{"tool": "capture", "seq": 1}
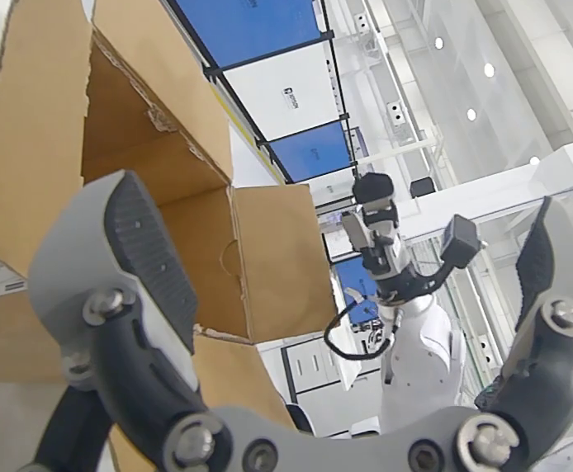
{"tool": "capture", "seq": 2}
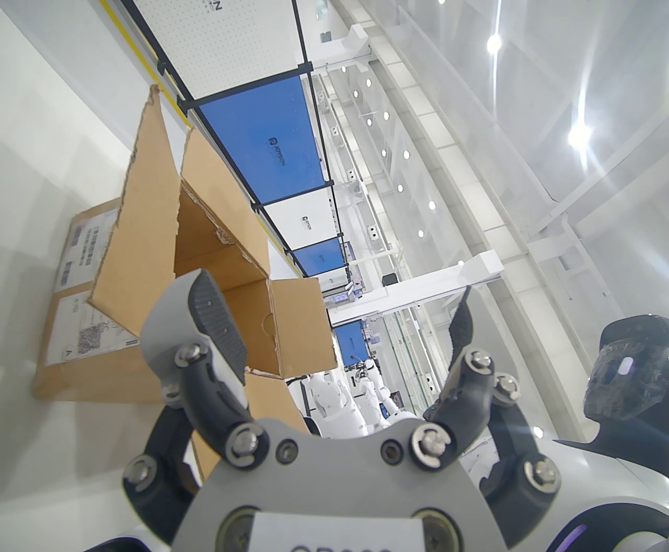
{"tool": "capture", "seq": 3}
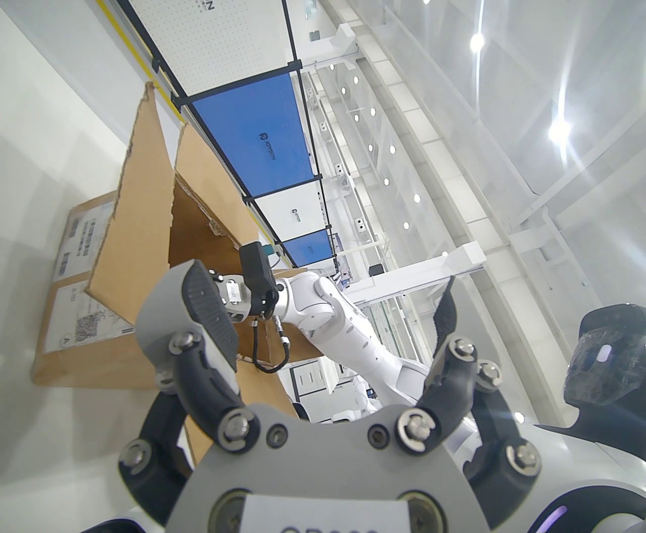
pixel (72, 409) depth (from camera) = 25 cm
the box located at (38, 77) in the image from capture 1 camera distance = 19 cm
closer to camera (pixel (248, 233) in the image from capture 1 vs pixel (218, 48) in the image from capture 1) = Pixel (248, 233) in the image from capture 1
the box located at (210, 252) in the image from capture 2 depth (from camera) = 47 cm
